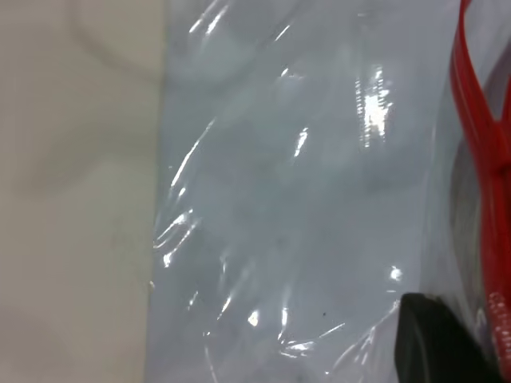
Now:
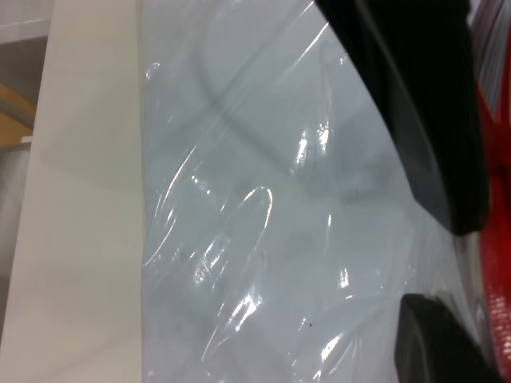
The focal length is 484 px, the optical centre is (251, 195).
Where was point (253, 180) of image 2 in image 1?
[185, 145]
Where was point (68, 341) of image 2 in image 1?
[41, 343]
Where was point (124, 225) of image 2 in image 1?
[75, 220]
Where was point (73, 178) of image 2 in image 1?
[20, 190]
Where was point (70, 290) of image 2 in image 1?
[35, 295]
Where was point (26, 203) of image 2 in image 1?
out of view
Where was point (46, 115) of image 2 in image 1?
out of view
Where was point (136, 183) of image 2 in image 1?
[78, 178]
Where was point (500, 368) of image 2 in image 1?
on the gripper
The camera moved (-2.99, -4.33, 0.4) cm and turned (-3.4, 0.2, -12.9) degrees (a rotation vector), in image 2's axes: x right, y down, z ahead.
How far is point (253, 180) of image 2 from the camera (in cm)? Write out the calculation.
Match in image 1: (185, 145)
Lens distortion: small
Corrected for the turn = (185, 145) rotated by (3.4, -0.2, 12.9) degrees = (199, 102)
Shift in y = 102 − 180 = -78 px
Pixels from centre = 102 − 195 = -93 px
Depth = (focal length × move down − pixels from centre × move ahead) / shift = (484 × (-4.33) − (-93) × 0.4) / (-78) = (-2095.72 − (-37.2)) / (-78) = -2058.52 / (-78) = 26.4 cm
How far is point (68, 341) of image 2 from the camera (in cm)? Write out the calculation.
Match in image 1: (41, 343)
Lens distortion: small
Corrected for the turn = (41, 343) rotated by (3.4, -0.2, 12.9) degrees = (18, 263)
Shift in y = 263 − 341 = -78 px
Pixels from centre = 263 − 195 = 68 px
Depth = (focal length × move down − pixels from centre × move ahead) / shift = (484 × (-4.33) − 68 × 0.4) / (-78) = (-2095.72 − 27.2) / (-78) = -2122.92 / (-78) = 27.2 cm
